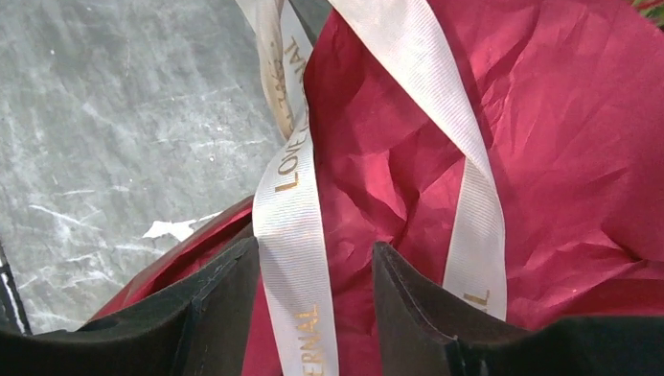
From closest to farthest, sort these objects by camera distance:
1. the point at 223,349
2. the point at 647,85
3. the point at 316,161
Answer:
the point at 223,349, the point at 647,85, the point at 316,161

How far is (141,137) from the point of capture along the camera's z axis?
249 mm

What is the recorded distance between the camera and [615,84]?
139 millimetres

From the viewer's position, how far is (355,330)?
0.180 meters

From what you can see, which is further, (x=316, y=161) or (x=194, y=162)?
(x=194, y=162)

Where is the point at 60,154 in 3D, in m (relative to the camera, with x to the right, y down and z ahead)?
(-0.171, -0.021, 0.259)

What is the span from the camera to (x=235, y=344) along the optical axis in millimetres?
114

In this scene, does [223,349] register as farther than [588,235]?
No

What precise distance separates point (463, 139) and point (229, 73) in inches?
6.00

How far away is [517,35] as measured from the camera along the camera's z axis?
14.9cm

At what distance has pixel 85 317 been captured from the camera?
265mm

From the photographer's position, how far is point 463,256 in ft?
0.493

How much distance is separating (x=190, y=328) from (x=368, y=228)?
103 mm

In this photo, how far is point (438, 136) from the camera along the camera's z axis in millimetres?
159

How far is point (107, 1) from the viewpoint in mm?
246

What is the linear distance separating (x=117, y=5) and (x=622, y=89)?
25.9cm

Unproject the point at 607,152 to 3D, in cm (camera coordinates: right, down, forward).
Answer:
(9.5, -1.2, 14.4)

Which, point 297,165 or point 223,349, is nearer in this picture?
point 223,349

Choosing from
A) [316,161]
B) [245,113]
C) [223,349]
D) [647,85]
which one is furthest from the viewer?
[245,113]

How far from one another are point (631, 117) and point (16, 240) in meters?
0.339

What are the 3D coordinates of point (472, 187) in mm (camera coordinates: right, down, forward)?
(49, 0, 145)

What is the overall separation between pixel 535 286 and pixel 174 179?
0.199m

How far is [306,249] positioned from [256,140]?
0.347ft
